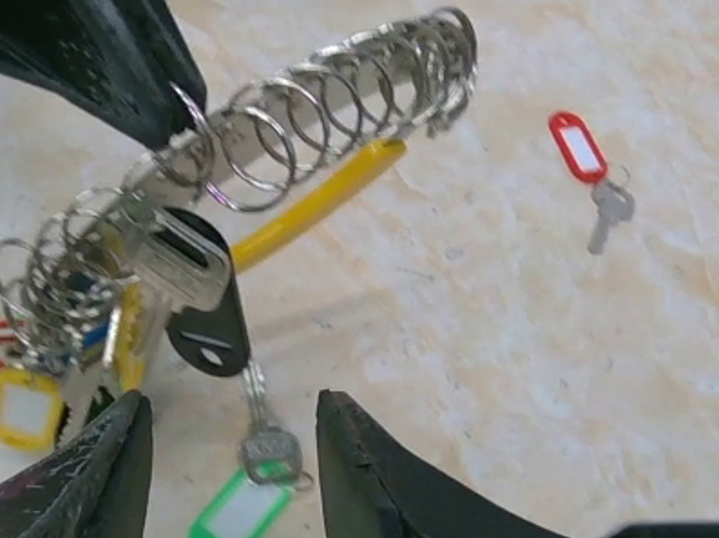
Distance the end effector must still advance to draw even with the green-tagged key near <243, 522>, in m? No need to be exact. ~0.03 m
